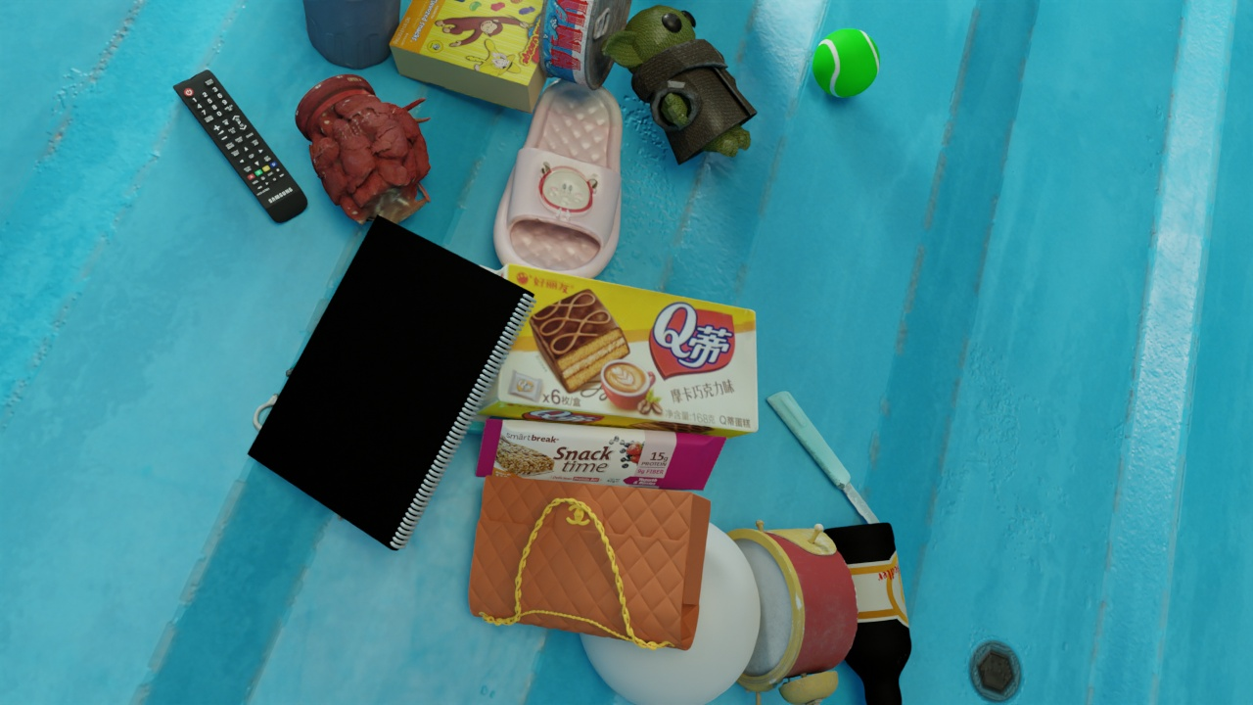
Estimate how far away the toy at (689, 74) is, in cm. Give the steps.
Endpoints: (637, 13), (733, 156)
Actual size ~ 15.6 cm
Apparent size = sqrt((733 - 637)**2 + (156 - 13)**2) = 172 px
Focal length ~ 900 px
Distance from the camera = focal length * actual size / apparent size = 900 * 15.6 / 172 = 81.6 cm
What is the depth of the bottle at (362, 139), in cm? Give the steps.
Endpoints: (359, 76), (359, 223)
Actual size ~ 12.0 cm
Apparent size = 223 - 76 = 147 px
Distance from the camera = focal length * actual size / apparent size = 900 * 12.0 / 147 = 73.5 cm
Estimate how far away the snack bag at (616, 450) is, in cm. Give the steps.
Endpoints: (480, 446), (714, 462)
Actual size ~ 19.1 cm
Apparent size = sqrt((714 - 480)**2 + (462 - 446)**2) = 235 px
Distance from the camera = focal length * actual size / apparent size = 900 * 19.1 / 235 = 73.1 cm
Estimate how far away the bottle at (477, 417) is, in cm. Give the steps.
Endpoints: (491, 267), (481, 429)
Actual size ~ 13.3 cm
Apparent size = sqrt((491 - 481)**2 + (429 - 267)**2) = 162 px
Distance from the camera = focal length * actual size / apparent size = 900 * 13.3 / 162 = 73.9 cm
